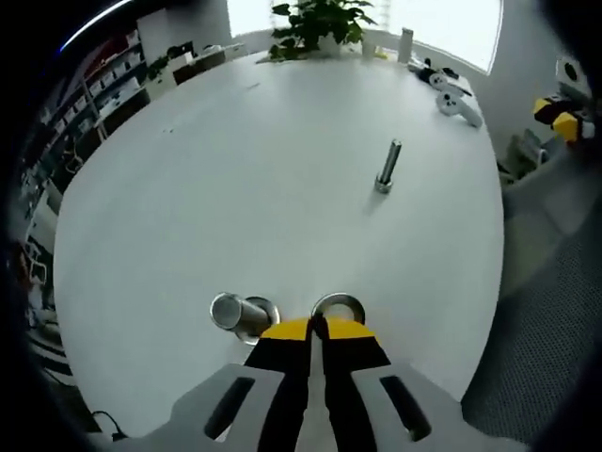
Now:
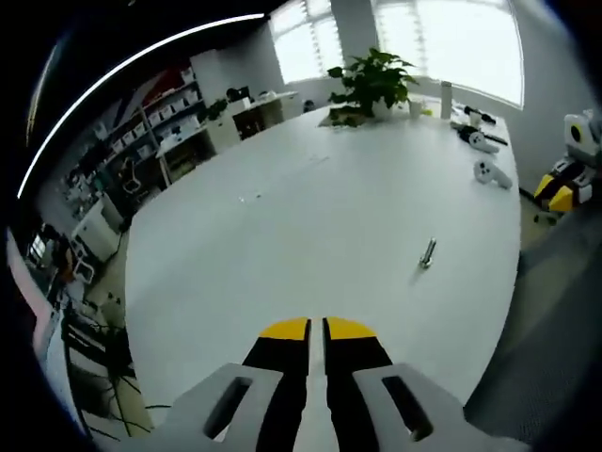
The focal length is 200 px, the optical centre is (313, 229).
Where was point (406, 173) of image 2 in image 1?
[354, 95]
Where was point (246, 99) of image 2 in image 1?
[189, 54]
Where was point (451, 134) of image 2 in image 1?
[408, 75]
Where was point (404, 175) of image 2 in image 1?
[351, 97]
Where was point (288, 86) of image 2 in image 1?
[235, 39]
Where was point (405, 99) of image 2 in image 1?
[358, 39]
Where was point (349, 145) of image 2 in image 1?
[287, 74]
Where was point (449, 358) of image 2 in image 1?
[436, 324]
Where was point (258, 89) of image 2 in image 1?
[202, 44]
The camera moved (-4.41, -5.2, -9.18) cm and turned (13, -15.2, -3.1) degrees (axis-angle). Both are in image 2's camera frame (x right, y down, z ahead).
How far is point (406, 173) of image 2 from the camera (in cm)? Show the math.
Match in image 1: (354, 95)
Lens distortion: too large to triangulate
Depth ≈ 46.3 cm
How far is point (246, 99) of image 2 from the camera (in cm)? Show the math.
Match in image 1: (189, 54)
Lens distortion: too large to triangulate
Depth ≈ 249.2 cm
